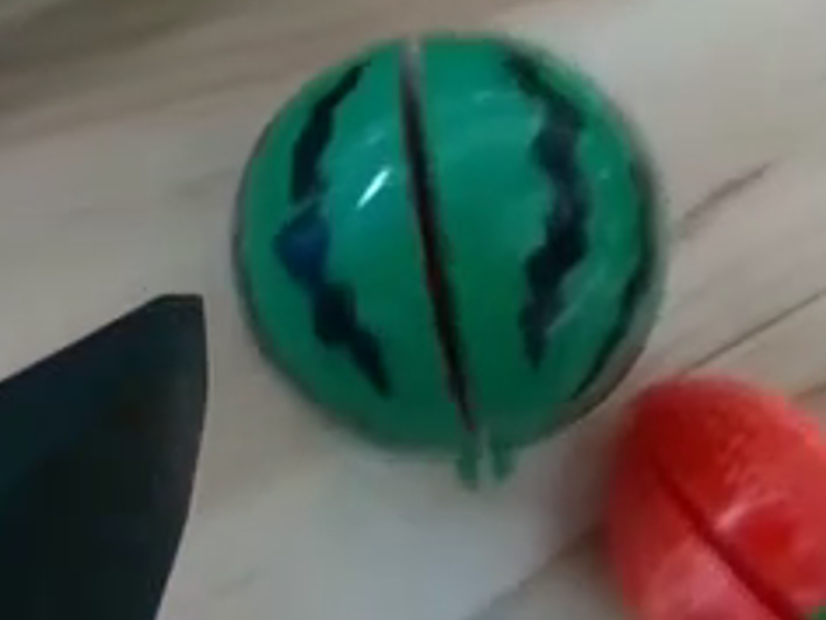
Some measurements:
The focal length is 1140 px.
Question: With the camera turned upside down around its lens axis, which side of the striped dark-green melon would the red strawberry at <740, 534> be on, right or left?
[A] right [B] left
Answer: B

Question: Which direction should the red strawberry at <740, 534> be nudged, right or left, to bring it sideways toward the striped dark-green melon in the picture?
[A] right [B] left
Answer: B

